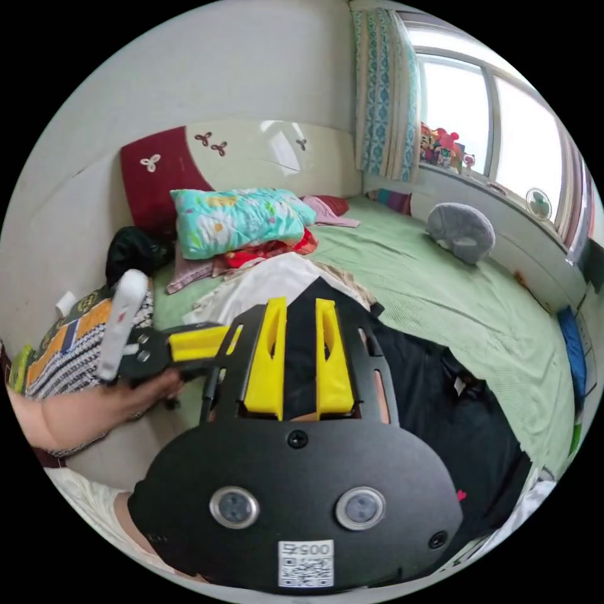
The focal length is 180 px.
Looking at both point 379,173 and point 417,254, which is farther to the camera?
point 379,173

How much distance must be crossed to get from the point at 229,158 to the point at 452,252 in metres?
1.25

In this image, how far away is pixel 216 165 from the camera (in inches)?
24.01

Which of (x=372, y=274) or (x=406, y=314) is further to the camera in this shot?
(x=372, y=274)

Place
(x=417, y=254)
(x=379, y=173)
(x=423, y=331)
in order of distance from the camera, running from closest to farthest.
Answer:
(x=423, y=331) → (x=417, y=254) → (x=379, y=173)

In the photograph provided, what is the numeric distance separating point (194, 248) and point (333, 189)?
1.13 meters

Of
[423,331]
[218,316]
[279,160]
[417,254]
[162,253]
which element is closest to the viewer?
[218,316]

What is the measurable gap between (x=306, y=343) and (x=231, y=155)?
3.051ft

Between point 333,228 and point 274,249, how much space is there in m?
0.37

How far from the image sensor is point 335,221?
2.875 feet

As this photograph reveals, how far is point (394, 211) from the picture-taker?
3.799 feet

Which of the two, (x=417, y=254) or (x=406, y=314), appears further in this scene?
(x=417, y=254)

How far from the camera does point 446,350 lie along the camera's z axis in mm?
314

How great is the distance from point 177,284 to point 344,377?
0.59 metres

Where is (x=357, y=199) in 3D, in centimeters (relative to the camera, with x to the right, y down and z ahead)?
(43.2, -85.8, 124.5)

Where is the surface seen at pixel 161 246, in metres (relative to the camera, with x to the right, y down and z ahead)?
(-0.537, -0.219, 0.511)

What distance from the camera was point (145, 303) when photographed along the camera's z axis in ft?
1.49

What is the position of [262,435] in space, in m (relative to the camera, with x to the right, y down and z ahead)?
(-0.013, 0.041, 0.045)

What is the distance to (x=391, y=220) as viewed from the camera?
3.254 ft

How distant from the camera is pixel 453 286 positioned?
52.4 centimetres

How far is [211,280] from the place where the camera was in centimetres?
52.4

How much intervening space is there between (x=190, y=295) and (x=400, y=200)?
1.51m

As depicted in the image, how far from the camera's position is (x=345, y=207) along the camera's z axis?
0.99 m
